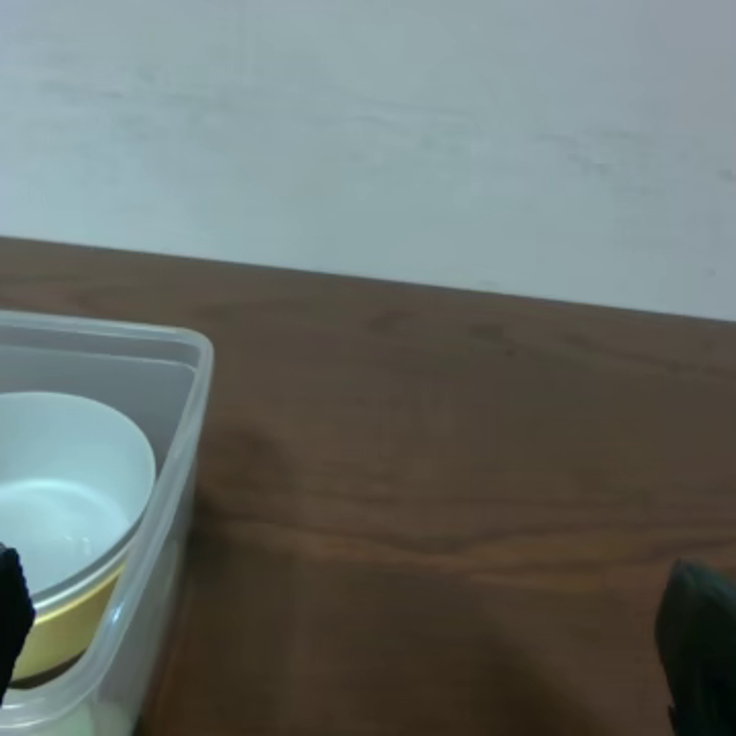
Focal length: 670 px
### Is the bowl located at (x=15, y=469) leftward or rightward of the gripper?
I'd say left.

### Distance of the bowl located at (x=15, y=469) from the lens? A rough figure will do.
305 mm from the camera.

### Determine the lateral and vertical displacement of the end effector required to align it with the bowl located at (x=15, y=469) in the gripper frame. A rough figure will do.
Shift 148 mm left and 99 mm down.

